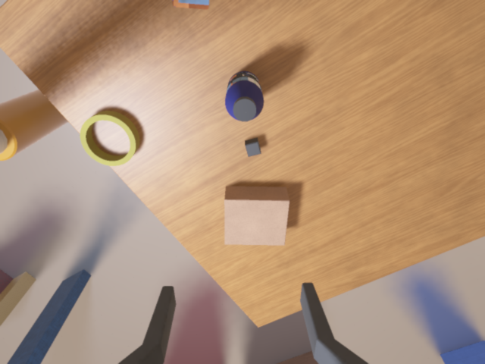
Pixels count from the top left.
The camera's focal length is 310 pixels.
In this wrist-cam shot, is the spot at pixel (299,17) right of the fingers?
Yes
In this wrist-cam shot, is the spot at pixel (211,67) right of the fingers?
No
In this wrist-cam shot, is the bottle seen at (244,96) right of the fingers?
Yes
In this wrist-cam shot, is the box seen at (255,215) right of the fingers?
Yes
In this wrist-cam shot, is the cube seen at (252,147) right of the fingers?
Yes
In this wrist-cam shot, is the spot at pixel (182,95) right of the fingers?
No
